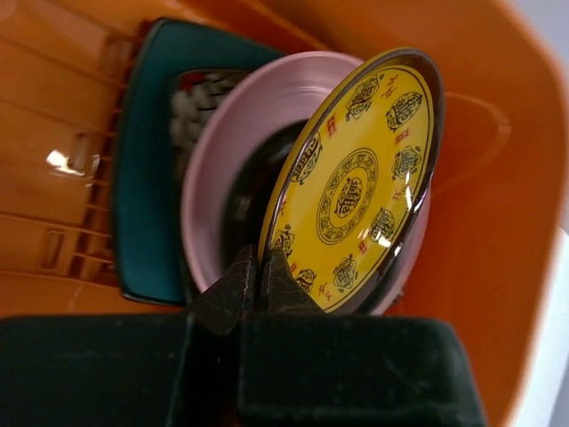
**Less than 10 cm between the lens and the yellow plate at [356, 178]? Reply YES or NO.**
NO

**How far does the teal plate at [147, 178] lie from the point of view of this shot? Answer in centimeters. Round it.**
The teal plate at [147, 178] sits about 20 cm away.

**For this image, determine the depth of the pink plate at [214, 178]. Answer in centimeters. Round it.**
It's 19 cm away.

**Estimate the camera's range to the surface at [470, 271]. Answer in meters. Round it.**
It's roughly 0.28 m from the lens.

